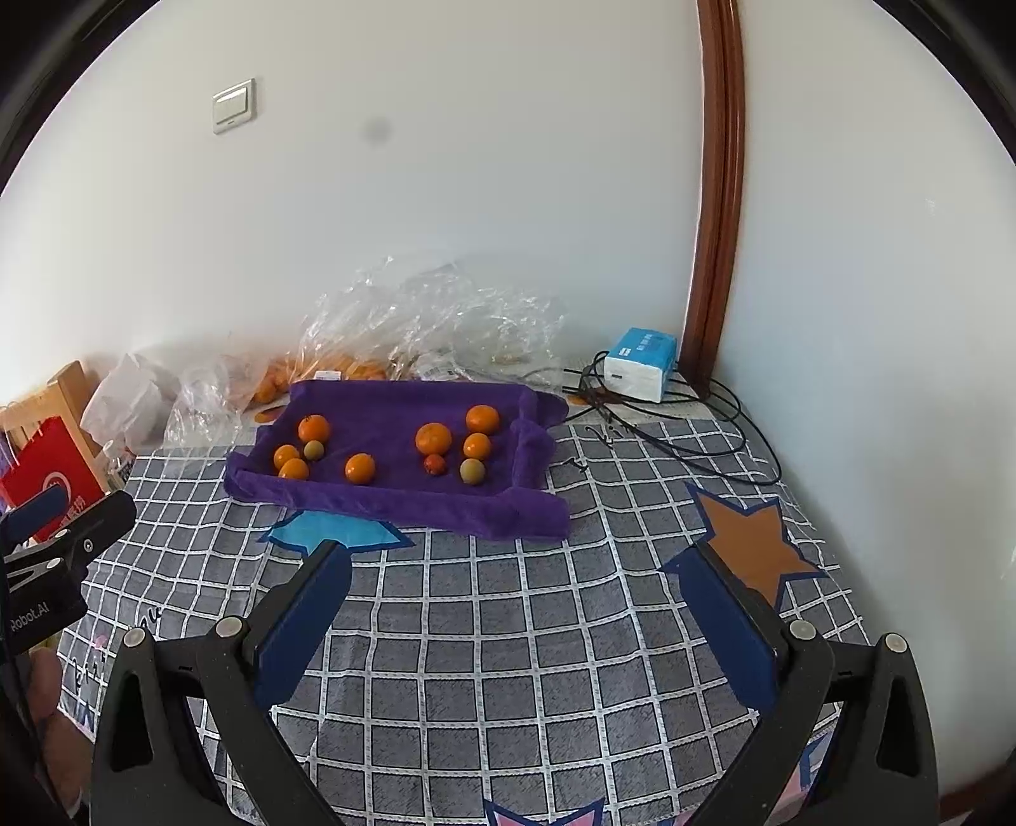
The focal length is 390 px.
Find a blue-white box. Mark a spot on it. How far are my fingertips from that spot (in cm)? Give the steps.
Where the fingertips would meet: pixel (518, 540), depth ≈ 12.9 cm
Blue-white box: pixel (640, 363), depth ≈ 52.6 cm
Forward = object depth − fingertip depth = 52.6 − 12.9 = 39.7 cm
Right of the fingertips ≈ 17.5 cm
Down from the fingertips ≈ -13.4 cm
Straight-line distance = √(forward² + right² + down²) = √(39.7² + 17.5² + (-13.4)²) = 45.4 cm
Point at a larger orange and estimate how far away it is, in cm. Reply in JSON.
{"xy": [432, 437], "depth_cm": 43.4}
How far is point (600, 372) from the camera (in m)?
0.63
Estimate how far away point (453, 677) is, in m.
0.25
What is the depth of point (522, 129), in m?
0.46
